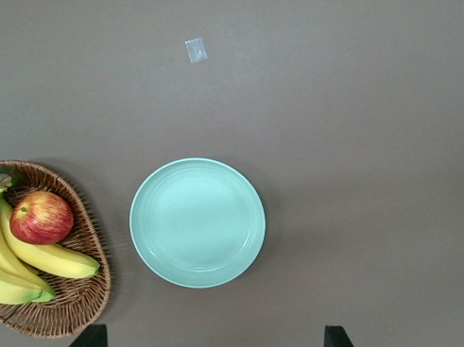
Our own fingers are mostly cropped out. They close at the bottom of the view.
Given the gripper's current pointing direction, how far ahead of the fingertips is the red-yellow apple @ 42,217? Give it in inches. about 12.4 in
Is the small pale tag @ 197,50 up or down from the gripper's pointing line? up
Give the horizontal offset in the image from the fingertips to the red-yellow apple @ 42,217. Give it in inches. left: 9.9 in
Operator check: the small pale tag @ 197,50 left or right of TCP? left
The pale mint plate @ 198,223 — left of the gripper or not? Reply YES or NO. YES
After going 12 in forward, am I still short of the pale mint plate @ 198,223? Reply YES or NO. YES
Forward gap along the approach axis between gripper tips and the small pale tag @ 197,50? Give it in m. about 0.367 m
